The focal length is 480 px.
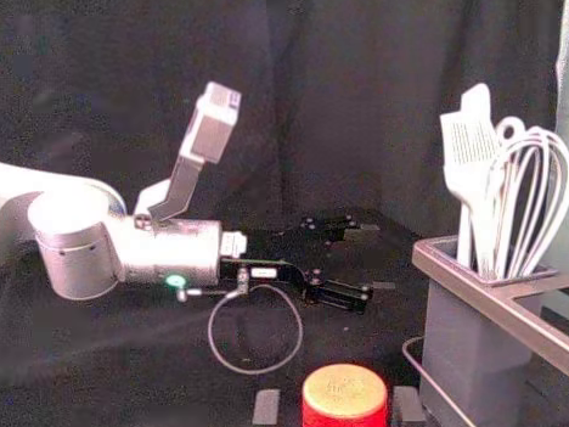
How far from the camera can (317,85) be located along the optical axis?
2.733 ft

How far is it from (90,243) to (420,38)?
2.190ft

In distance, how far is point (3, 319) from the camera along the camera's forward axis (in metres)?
0.53

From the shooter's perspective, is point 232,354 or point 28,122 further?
point 28,122

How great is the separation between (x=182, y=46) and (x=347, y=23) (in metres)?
0.27

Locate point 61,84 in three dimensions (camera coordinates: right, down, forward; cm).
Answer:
(-33.8, -19.5, 74.5)

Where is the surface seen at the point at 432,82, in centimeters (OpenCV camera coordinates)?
(26.3, -23.3, 84.8)

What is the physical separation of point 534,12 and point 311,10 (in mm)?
370

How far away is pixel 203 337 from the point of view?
50.0cm

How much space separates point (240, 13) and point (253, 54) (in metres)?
0.06

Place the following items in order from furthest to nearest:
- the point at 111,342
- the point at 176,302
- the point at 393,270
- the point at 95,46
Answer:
the point at 95,46
the point at 393,270
the point at 176,302
the point at 111,342

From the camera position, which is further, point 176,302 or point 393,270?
point 393,270

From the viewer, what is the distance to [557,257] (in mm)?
870

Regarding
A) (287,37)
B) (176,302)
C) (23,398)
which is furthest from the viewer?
(287,37)

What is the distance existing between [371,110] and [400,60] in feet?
0.32

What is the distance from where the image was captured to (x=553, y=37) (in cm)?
78.9

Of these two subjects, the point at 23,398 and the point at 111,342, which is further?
the point at 111,342

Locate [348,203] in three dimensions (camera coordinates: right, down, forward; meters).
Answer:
(0.124, -0.018, 0.926)

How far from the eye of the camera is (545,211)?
2.821 ft

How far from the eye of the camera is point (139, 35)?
740 millimetres

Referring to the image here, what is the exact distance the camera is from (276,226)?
86.6cm

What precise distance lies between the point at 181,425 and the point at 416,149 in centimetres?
67.2

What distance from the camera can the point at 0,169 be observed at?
41.5 cm
